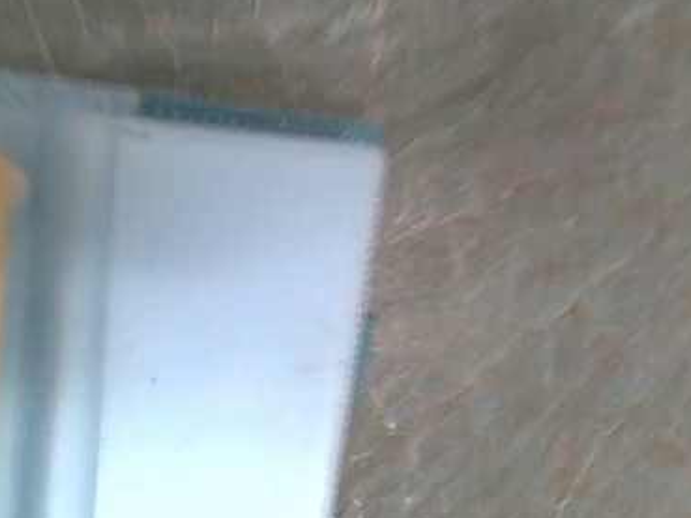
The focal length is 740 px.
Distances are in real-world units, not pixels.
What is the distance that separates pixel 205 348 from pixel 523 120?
12.2 centimetres

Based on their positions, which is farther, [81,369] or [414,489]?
[414,489]

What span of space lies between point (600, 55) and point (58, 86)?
6.96 inches

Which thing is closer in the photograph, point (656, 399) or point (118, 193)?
point (118, 193)

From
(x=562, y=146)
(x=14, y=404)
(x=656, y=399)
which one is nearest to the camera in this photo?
(x=14, y=404)

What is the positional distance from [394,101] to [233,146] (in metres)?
0.051

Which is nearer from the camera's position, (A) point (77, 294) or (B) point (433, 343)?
(A) point (77, 294)

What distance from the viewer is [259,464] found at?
0.150 m

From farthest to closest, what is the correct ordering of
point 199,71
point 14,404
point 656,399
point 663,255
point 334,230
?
1. point 656,399
2. point 663,255
3. point 334,230
4. point 199,71
5. point 14,404

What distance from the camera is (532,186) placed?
22.2 cm

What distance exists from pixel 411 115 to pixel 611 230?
0.428 feet

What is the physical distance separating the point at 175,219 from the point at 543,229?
0.146 m

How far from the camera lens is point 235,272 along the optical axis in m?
0.132

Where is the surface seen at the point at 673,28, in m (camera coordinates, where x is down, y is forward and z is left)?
(-0.080, 0.268, -0.113)

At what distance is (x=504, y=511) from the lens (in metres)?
0.267

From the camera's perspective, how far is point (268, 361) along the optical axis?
5.66 inches

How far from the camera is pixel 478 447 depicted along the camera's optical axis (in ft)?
0.784

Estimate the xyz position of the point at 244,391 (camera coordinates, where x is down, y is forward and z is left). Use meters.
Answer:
(0.026, 0.140, 0.020)

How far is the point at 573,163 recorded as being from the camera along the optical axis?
23.8cm

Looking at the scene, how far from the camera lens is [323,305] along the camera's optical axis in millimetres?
154

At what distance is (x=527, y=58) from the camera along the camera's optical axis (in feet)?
0.664

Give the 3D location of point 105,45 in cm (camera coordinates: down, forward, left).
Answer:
(-3.3, 11.2, 3.7)

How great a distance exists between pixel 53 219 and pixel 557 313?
0.631ft
